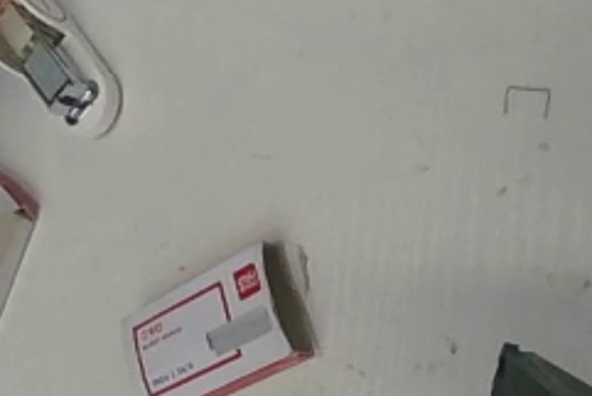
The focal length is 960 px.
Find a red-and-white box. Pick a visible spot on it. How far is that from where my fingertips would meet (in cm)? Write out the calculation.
Where the fingertips would meet: pixel (245, 371), depth ≈ 14.9 cm
Red-and-white box: pixel (232, 325), depth ≈ 30.9 cm
Ahead = object depth - fingertip depth = 30.9 - 14.9 = 16.0 cm
Right of the fingertips ≈ -0.6 cm
Down from the fingertips ≈ 0.4 cm
Straight-line distance = sqrt(ahead^2 + right^2 + down^2) = sqrt(16.0^2 + (-0.6)^2 + 0.4^2) = 16.0 cm
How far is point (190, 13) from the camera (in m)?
0.340
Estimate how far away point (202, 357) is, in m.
0.316
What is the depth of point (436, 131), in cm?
28.3
